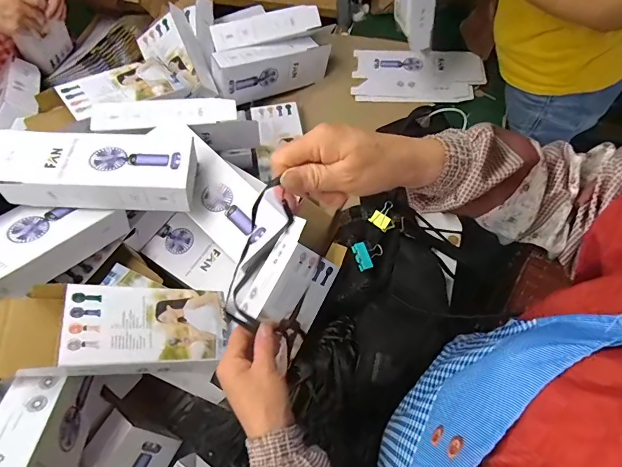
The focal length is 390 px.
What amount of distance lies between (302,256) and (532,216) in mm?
289

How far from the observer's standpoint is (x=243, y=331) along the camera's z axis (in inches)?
15.69

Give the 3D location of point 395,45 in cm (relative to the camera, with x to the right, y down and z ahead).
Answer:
(19.8, -44.1, 91.0)

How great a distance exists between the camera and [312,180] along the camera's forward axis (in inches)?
11.83

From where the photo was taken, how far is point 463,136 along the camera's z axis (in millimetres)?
326

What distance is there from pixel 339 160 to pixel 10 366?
42.6cm

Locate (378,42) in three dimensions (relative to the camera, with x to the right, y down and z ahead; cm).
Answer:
(16.1, -45.9, 92.9)

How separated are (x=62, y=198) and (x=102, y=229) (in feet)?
0.204

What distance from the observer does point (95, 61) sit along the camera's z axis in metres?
0.784

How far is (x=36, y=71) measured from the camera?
2.709 feet

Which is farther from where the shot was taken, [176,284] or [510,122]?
[510,122]

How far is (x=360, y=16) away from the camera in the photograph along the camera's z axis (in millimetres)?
992

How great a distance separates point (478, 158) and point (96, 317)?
0.430m

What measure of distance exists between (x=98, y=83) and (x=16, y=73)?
0.255m

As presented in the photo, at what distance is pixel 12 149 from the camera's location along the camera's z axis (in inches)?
19.24

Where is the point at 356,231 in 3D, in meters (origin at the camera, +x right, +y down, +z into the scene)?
(0.074, -0.004, 0.627)

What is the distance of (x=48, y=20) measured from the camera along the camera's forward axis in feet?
2.641

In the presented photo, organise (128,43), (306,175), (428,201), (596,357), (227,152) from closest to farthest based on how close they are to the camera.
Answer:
1. (596,357)
2. (306,175)
3. (428,201)
4. (227,152)
5. (128,43)

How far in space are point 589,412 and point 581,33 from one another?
709 mm

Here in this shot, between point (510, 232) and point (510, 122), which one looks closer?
point (510, 232)

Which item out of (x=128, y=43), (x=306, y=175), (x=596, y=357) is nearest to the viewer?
(x=596, y=357)

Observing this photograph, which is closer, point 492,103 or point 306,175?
point 306,175

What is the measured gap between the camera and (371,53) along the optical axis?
913 mm
